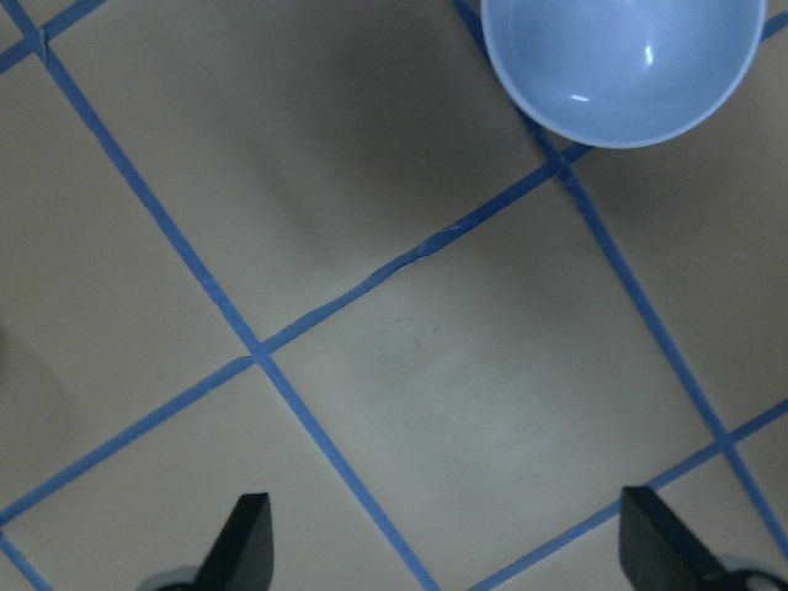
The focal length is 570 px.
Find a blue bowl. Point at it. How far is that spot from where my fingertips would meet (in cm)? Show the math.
Where the fingertips would meet: pixel (441, 502), depth ≈ 16.0 cm
Blue bowl: pixel (611, 73), depth ≈ 34.0 cm
Forward = object depth - fingertip depth = 34.0 - 16.0 = 18.0 cm
Right of the fingertips ≈ 11.5 cm
Down from the fingertips ≈ -19.1 cm
Distance = sqrt(forward^2 + right^2 + down^2) = sqrt(18.0^2 + 11.5^2 + (-19.1)^2) = 28.7 cm
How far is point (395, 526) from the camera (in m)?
0.392
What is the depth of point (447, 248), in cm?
36.3
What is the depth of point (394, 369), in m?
0.374
